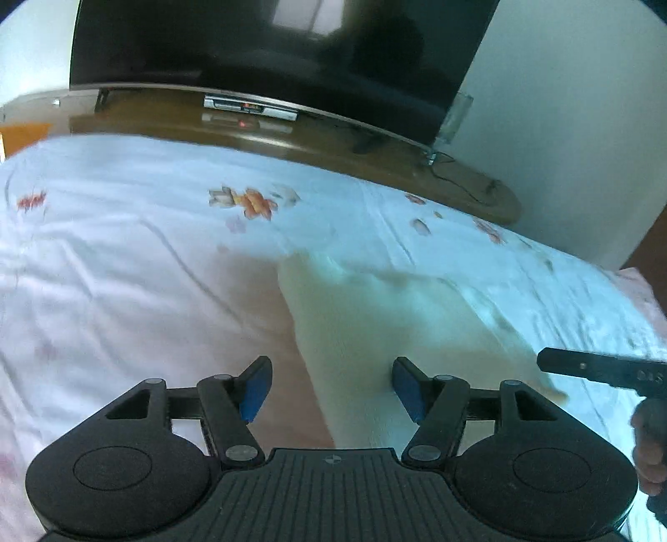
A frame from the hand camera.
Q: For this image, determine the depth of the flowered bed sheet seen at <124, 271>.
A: The camera is 16.3 cm from the flowered bed sheet seen at <124, 271>.
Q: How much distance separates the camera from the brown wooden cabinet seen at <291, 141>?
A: About 74.0 cm from the camera.
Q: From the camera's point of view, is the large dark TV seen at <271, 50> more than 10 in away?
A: yes
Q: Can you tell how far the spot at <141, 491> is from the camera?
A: The depth is 4.1 cm.
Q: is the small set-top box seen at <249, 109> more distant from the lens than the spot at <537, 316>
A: yes
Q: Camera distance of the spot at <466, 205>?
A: Around 81.6 cm.
